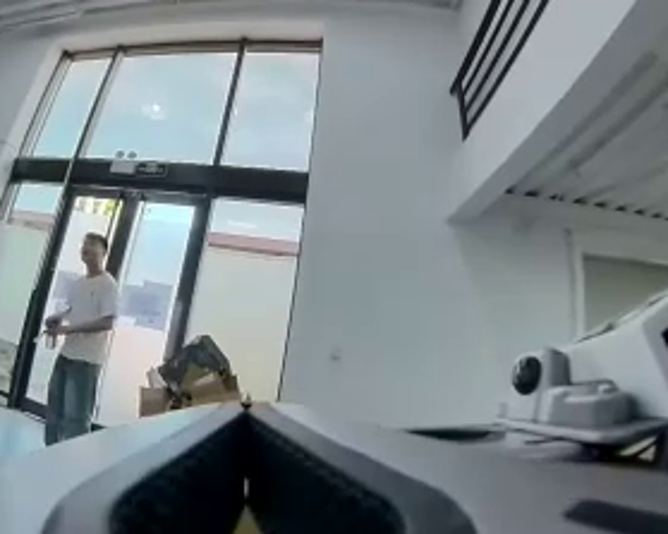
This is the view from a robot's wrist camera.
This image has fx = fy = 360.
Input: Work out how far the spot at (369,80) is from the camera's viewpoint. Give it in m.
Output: Around 3.265 m.
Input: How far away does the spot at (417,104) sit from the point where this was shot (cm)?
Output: Around 323.2 cm.
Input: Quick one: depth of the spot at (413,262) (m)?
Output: Around 2.937 m.
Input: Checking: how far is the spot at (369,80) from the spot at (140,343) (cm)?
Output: Around 326.9 cm.
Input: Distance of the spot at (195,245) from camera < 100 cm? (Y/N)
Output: N.
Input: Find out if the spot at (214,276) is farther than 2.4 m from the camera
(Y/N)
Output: Y.
